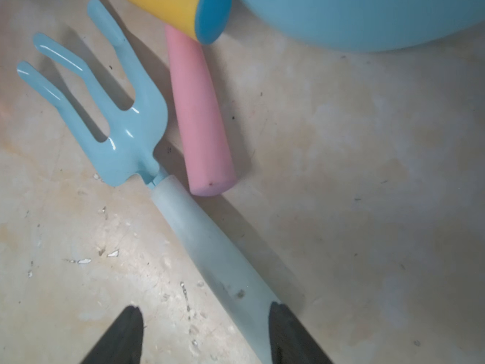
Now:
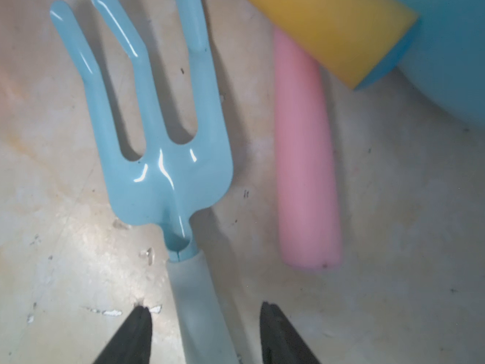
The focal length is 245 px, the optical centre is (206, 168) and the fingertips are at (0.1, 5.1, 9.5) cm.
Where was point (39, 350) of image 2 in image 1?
[38, 297]
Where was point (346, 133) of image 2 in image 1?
[240, 85]
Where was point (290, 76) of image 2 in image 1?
[176, 49]
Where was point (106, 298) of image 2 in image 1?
[79, 250]
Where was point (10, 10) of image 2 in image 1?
out of view
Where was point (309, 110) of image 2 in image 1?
[191, 70]
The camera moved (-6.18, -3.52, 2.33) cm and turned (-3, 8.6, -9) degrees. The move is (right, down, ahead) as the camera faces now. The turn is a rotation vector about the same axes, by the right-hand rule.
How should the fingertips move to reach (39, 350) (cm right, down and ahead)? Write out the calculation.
Same point in image 1: (38, 297)
Lens distortion: small
With the camera's turn undone = (38, 297) rotated by (3, -8.6, 9) degrees = (-38, 263)
Disparity in y = 263 - 350 = -87 px
Pixels from centre = 263 - 168 = 95 px
Depth = (focal length · move down - pixels from centre · move ahead) / disparity = (245 · (-3.52) - 95 · 2.33) / (-87) = (-862.4 - 221.35) / (-87) = -1083.75 / (-87) = 12.5 cm
Right of the camera ≈ -8.6 cm
Down from the camera ≈ 8.7 cm
From the fingertips = (right, down, depth) - fingertips = (-8.6, 8.7, 12.5) - (0.1, 5.1, 9.5) = (-8.7, 3.6, 3.0) cm
Between the fingers? no
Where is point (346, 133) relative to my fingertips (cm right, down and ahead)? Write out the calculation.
Same point in image 1: (240, 85)
Lens distortion: small
With the camera's turn undone = (240, 85) rotated by (3, -8.6, 9) degrees = (217, 75)
Disparity in x = 217 - 346 = -129 px
Pixels from centre = 217 - 206 = 11 px
Depth = (focal length · move right - pixels from centre · move ahead) / disparity = (245 · (-6.18) - 11 · 2.33) / (-129) = (-1514.1 - 25.63) / (-129) = -1539.73 / (-129) = 11.9 cm
Right of the camera = (x - centre x) · depth / focal length = (346 - 206) · 11.9 / 245 = 6.8 cm
Down from the camera = (y - centre y) · depth / focal length = (133 - 168) · 11.9 / 245 = -1.7 cm
From the fingertips = (right, down, depth) - fingertips = (6.8, -1.7, 11.9) - (0.1, 5.1, 9.5) = (6.7, -6.8, 2.4) cm
Between the fingers? no
